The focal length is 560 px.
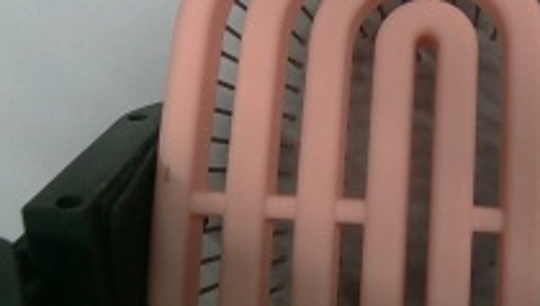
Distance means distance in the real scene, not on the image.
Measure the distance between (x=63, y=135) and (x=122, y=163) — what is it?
5.0 centimetres

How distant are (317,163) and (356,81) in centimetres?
2.6

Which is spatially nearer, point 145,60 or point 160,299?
point 160,299

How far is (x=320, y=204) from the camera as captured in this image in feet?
0.224

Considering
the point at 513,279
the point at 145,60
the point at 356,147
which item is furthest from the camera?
the point at 145,60

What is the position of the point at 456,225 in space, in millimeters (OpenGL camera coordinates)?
(22, -9, -64)

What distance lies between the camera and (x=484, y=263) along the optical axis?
0.085m

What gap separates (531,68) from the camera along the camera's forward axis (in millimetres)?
64

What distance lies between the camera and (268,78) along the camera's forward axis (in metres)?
0.072

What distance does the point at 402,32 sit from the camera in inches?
2.72

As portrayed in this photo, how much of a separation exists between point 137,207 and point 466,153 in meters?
0.042

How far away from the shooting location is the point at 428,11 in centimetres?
6.9

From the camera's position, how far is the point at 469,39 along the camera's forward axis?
67 millimetres

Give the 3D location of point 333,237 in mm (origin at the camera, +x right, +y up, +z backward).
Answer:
(8, -10, -68)

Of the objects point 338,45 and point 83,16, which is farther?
point 83,16

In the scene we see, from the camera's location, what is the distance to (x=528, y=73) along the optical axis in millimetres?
64

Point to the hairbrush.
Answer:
(430,68)
